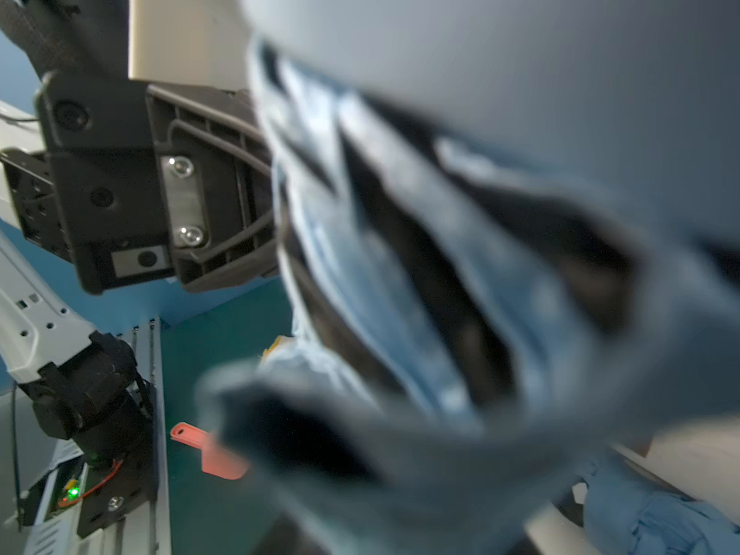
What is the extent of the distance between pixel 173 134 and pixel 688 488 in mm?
352

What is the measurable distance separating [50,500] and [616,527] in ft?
1.969

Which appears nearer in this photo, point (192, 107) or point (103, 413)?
point (192, 107)

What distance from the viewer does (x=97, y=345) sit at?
391 mm

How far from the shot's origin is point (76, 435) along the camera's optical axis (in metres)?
0.388

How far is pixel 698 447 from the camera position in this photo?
19.8 centimetres

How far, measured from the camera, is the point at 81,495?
1.283 ft

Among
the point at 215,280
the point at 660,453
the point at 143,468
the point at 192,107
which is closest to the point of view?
the point at 192,107

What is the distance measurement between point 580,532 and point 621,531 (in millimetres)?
51

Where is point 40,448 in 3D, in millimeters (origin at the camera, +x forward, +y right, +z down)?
(469, -466, 226)

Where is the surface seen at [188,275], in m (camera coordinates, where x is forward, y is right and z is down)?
(0.112, -0.064, -0.001)

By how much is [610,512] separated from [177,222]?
0.333 meters

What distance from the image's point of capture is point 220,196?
10.4 centimetres

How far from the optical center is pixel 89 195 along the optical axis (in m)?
0.106

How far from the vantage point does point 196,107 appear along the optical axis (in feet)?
0.295

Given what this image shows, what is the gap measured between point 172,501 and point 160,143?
16.55 inches

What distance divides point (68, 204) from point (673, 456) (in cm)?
35.6

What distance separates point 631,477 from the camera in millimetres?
240

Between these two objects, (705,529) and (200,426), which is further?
(200,426)

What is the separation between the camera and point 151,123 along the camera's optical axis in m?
0.096

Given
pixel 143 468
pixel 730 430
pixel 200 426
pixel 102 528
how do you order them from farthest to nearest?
1. pixel 200 426
2. pixel 143 468
3. pixel 102 528
4. pixel 730 430

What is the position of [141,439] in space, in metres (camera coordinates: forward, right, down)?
(0.436, -0.305, 0.201)

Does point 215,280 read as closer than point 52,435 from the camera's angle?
Yes
